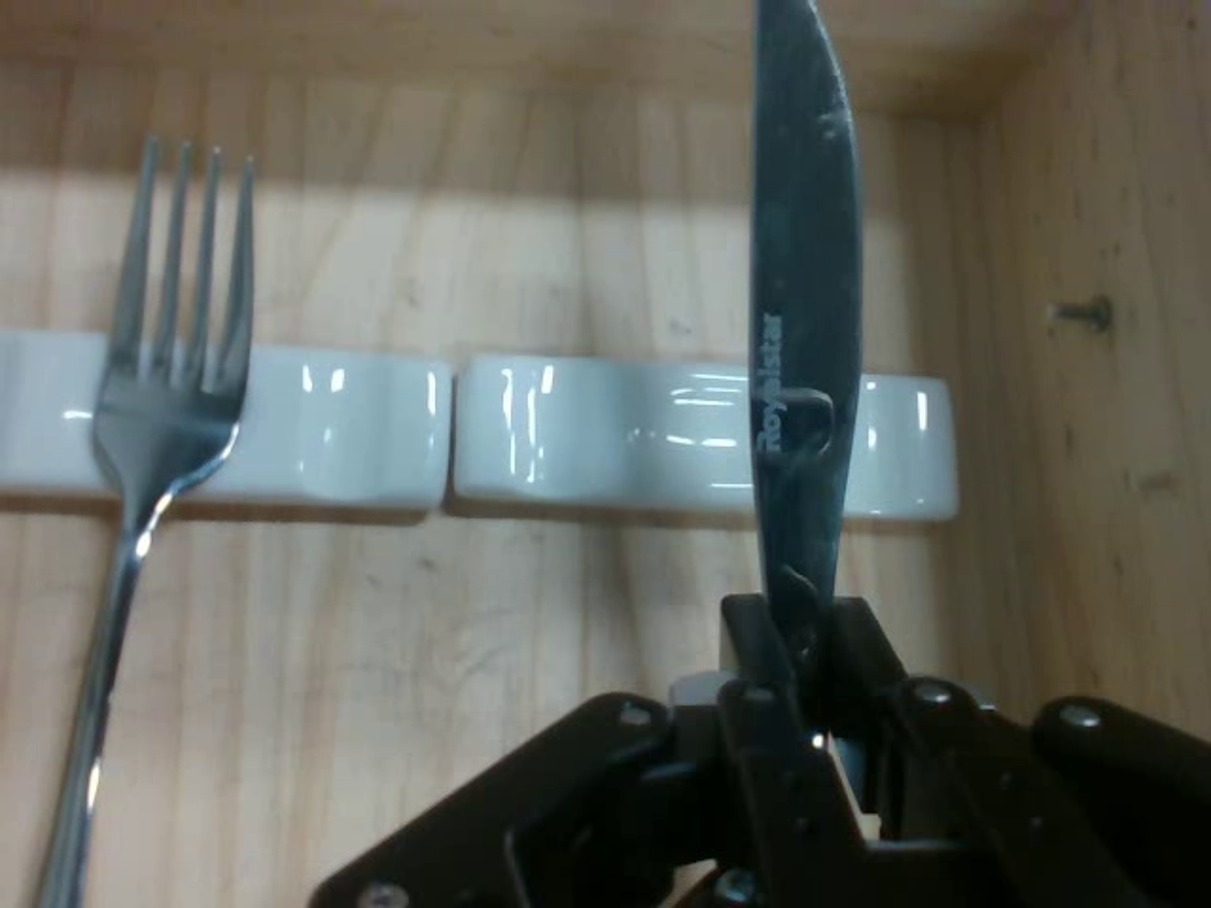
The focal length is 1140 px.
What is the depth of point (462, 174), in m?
0.273
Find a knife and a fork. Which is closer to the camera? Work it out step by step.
Knife: at (803, 286), depth ≈ 16.9 cm
Fork: at (161, 419), depth ≈ 23.4 cm
Depths: 16.9 < 23.4
Closer: knife
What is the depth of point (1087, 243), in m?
0.249
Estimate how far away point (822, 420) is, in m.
0.171
